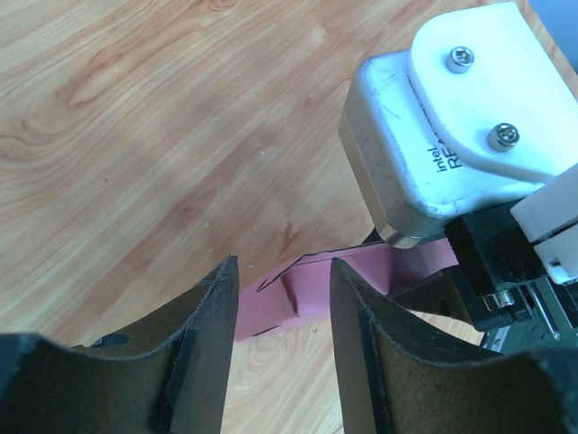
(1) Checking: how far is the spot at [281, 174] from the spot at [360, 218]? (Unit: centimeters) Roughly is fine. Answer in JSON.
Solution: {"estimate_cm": 8}
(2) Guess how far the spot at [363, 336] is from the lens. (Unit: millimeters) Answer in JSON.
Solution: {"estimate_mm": 83}
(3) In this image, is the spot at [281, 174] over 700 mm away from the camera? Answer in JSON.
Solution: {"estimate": false}
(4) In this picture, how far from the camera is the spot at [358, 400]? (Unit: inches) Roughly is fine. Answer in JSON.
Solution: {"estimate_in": 3}
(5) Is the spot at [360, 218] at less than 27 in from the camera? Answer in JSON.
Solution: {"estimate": true}
